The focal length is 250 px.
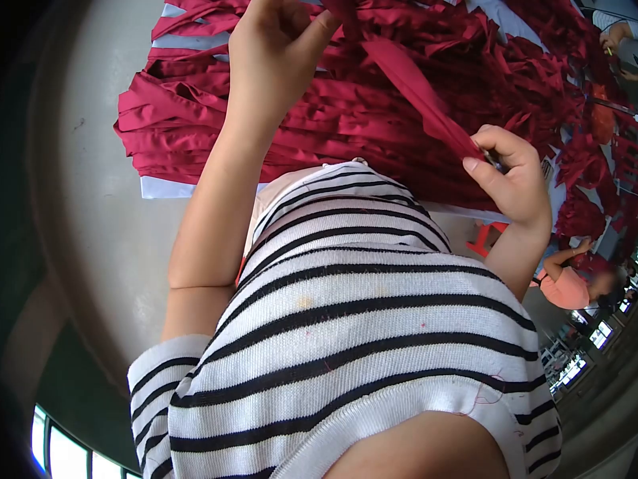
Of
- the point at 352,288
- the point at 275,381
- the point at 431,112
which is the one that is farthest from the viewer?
the point at 431,112

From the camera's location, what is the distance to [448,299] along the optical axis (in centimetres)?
12.9

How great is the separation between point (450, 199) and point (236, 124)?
20.17 inches

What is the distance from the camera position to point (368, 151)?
0.377 metres

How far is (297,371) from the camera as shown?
0.356 feet

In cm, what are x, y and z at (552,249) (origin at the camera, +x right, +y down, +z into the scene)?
(140.9, 5.2, 98.4)

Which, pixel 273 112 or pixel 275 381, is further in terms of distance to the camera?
pixel 273 112

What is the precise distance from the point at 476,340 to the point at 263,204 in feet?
1.126

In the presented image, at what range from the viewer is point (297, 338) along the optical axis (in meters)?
0.116

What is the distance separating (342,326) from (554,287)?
1.514 metres

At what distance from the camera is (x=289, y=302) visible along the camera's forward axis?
0.127 m

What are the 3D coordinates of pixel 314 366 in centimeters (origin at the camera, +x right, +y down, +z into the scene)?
(-0.4, 6.2, 11.0)

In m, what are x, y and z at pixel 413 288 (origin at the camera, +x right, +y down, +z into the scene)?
(0.054, 0.029, 0.133)

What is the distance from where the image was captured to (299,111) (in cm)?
32.3

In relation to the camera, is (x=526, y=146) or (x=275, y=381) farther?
(x=526, y=146)

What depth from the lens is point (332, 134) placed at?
0.359m

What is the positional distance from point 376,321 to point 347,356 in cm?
2.4

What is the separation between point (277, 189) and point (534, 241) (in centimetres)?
35.8

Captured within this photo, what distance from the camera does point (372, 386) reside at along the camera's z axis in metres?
0.111

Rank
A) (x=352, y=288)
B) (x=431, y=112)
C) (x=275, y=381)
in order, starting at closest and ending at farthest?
(x=275, y=381)
(x=352, y=288)
(x=431, y=112)

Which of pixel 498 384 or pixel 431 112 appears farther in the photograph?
pixel 431 112

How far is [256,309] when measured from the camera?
5.17 inches

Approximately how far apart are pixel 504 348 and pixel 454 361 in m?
0.042
